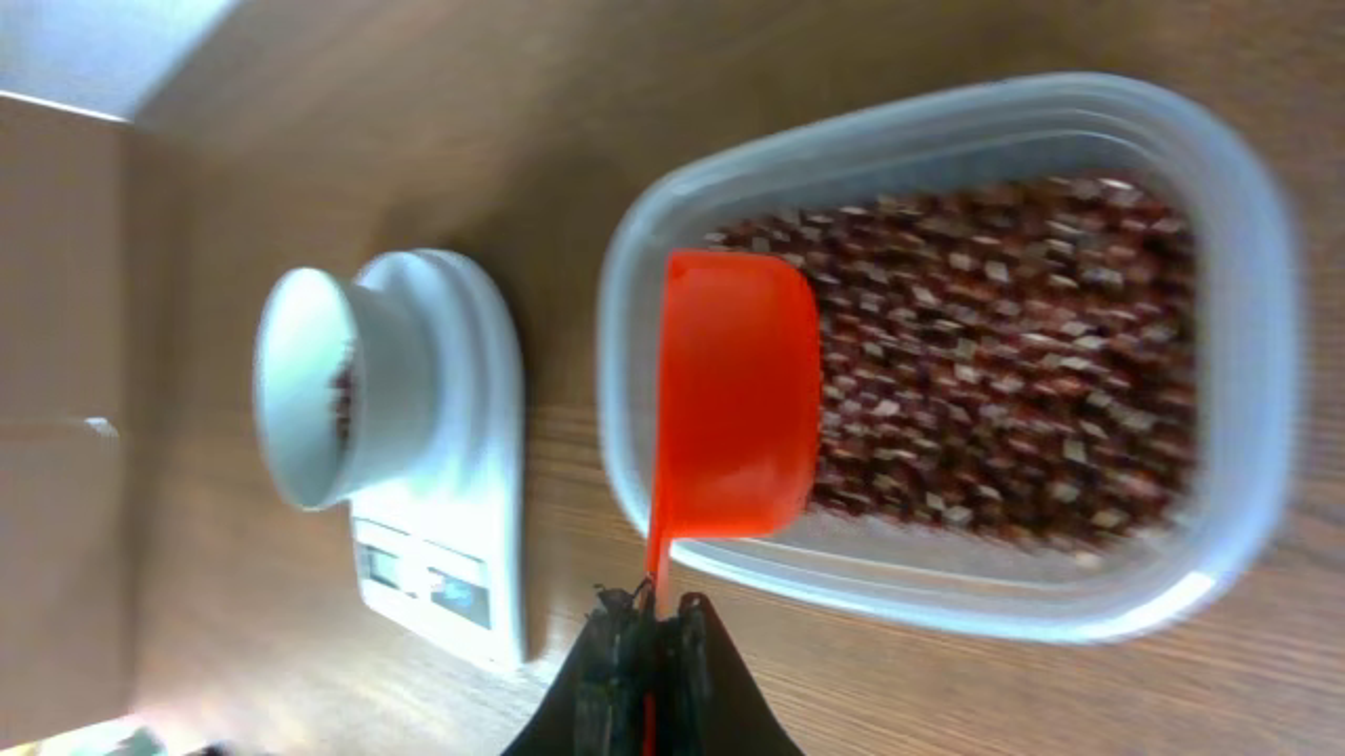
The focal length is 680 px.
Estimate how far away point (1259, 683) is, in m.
0.171
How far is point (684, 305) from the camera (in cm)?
11.9
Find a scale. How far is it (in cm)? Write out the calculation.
Position in the image: (436, 521)
Endpoints: (435, 250), (438, 643)
Apparent span = √((438 - 435)² + (643 - 250)²) = 393 px
Actual span ≈ 22.2 cm
Distance = focal length × actual span / apparent span = 680 × 22.2 / 393 = 38.4 cm
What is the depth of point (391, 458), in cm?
32.5
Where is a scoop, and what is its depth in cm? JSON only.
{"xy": [740, 343], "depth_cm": 11.6}
